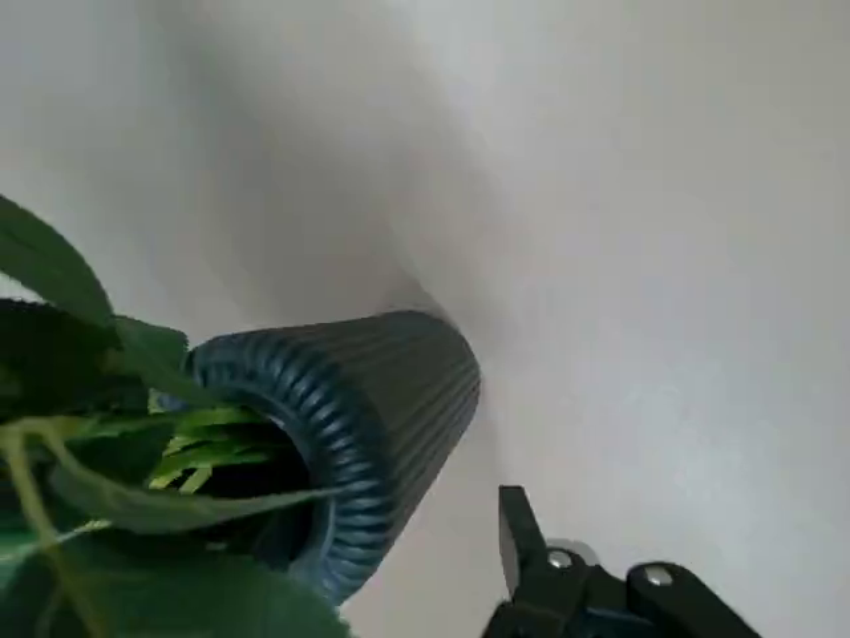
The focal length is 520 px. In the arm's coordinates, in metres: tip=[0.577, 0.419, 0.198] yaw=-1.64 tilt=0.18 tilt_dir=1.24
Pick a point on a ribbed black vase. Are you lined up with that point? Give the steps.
Ribbed black vase: at (373, 395)
Spot straight below the gripper: (413, 475)
Error right in the picture: about -0.014 m
Error up in the picture: about 0.027 m
Picture right, in the arm's axes = (cos(yaw), sin(yaw)) = (cos(-1.64), sin(-1.64)) = (-0.069, -0.998)
Picture up, in the arm's axes = (-sin(yaw), cos(yaw)) = (0.998, -0.069)
Move = error right * picture right + error up * picture up = -0.014 * (-0.069, -0.998) + 0.027 * (0.998, -0.069) = (0.028, 0.012) m
Goal = tip + move = (0.577, 0.419) + (0.028, 0.012) = (0.605, 0.431) m
Distance to move = sqrt(0.028^2 + 0.012^2) = 0.030 m
Lined up (within 0.02 m)? 0.030 >= 0.02, so no
